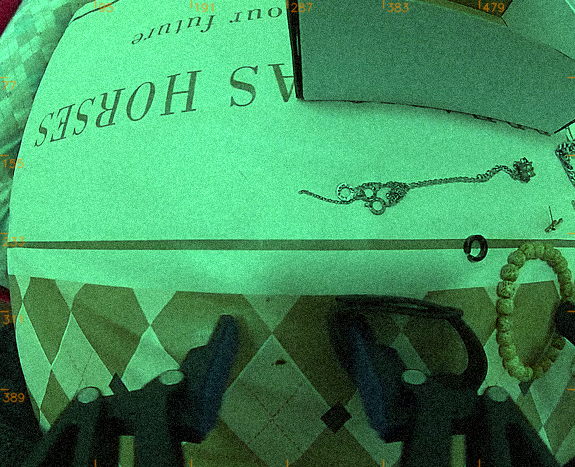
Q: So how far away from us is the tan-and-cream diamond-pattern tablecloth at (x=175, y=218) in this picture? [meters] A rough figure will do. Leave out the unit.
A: 0.14
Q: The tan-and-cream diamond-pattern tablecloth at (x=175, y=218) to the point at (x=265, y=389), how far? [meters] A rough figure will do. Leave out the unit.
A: 0.09
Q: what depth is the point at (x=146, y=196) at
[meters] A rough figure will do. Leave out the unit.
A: 0.14
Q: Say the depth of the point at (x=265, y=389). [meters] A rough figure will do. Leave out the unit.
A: 0.12
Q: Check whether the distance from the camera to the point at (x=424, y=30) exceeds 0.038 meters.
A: yes
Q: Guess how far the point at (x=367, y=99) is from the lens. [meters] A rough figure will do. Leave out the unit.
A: 0.14
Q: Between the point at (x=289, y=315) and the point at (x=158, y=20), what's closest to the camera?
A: point at (x=289, y=315)
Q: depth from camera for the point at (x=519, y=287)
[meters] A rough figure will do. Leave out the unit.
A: 0.12
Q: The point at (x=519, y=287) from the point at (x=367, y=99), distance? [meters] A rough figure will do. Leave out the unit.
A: 0.13
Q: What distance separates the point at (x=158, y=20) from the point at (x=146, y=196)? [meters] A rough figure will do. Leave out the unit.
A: 0.14
